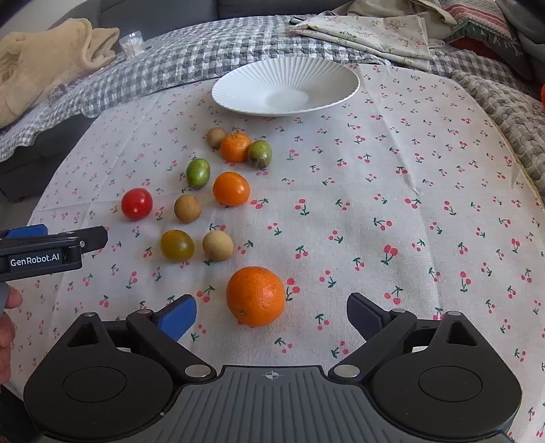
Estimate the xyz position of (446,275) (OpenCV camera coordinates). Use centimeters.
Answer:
(15.1, 3.5, 18.3)

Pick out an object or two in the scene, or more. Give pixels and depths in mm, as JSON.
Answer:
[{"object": "white ribbed plate", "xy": [238, 99], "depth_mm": 334}, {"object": "orange tomato", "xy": [231, 188], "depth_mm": 238}, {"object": "brown round fruit", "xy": [187, 209], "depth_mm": 235}, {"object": "mandarin", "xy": [235, 146], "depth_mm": 272}, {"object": "large orange", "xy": [255, 295], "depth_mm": 164}, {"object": "green fruit", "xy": [197, 172], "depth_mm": 259}]

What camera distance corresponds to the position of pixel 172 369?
0.190 ft

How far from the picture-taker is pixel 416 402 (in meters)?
0.041

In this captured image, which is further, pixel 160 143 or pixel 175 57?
pixel 175 57

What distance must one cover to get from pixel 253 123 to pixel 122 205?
8.09 inches

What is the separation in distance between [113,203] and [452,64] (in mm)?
695

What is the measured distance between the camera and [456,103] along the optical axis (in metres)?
0.303

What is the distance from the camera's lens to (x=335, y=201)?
0.238m

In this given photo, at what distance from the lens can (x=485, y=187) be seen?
0.221 m

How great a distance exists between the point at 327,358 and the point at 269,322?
0.166 ft

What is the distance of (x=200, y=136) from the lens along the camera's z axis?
32.8cm

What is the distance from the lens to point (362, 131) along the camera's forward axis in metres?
0.300

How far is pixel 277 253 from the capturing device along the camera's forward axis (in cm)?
21.8

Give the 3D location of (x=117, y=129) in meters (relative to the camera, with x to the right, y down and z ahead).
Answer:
(-0.306, -0.210, 0.400)

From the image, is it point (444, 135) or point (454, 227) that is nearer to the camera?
point (454, 227)

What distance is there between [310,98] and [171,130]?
22.2 centimetres
